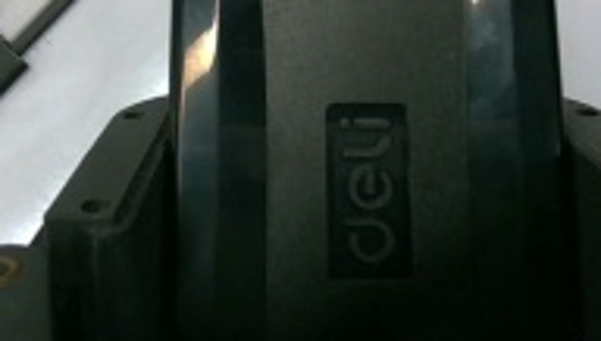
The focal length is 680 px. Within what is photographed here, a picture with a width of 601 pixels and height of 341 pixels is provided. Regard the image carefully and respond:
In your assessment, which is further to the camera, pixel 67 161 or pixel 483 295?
pixel 67 161

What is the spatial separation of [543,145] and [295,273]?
3.2cm

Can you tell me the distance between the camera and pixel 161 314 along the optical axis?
0.080 meters

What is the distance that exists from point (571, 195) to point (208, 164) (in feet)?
0.135

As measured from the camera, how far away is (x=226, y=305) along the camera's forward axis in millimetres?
78

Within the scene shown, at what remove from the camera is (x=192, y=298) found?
3.07 inches

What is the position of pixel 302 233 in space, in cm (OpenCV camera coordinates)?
(0.0, 0.7, 7.8)

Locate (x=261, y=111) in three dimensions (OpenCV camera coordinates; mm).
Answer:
(-5, -7, 78)

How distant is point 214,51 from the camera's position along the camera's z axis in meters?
0.078

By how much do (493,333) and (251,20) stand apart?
4.4cm

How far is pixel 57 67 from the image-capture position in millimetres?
115

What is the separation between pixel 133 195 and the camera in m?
0.070

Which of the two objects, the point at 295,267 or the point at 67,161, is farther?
the point at 67,161

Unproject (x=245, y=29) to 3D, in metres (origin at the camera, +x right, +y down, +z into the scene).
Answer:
(-0.006, -0.016, 0.078)

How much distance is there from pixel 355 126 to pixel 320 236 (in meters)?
0.013

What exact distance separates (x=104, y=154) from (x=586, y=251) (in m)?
0.055

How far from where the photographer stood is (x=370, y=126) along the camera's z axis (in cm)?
7.8

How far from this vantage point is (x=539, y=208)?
7.7 centimetres

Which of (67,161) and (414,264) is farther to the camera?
(67,161)

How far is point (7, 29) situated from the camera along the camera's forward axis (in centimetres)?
11.9

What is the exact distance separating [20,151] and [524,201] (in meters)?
0.082
